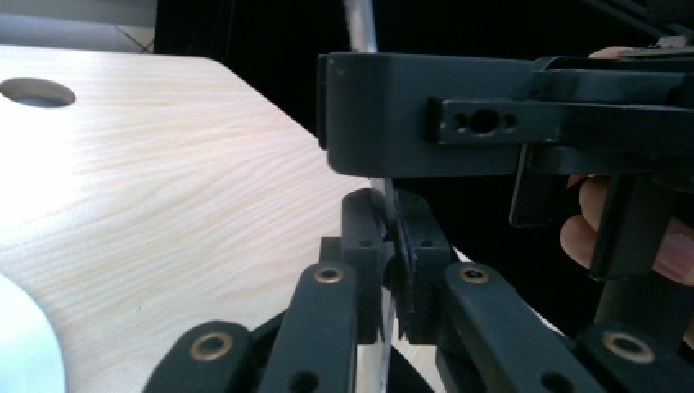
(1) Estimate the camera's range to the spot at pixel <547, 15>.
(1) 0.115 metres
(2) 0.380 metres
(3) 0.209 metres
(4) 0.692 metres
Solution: 4
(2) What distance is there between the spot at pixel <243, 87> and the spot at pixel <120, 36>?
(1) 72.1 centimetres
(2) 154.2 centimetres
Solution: 2
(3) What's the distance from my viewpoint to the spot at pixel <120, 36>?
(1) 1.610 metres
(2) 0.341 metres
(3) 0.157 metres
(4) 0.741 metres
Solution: 1
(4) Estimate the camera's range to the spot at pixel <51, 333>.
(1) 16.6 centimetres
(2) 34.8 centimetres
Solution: 1
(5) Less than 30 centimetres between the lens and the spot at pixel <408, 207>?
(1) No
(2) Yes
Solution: 2
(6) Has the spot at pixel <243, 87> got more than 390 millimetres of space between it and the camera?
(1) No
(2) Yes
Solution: 2
